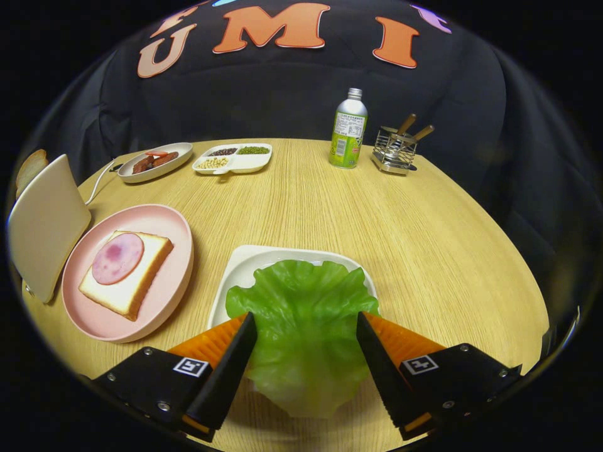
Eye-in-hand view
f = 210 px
Which lies at the greater depth: the white tray at pixel (242, 267) or the leafy greens at pixel (304, 320)?

the white tray

Depth estimate for point (273, 130), please.

The camera is 61.9 cm from point (273, 130).

Need depth of the pink plate at pixel (163, 314) from the camera.

It's 11.9 cm away.

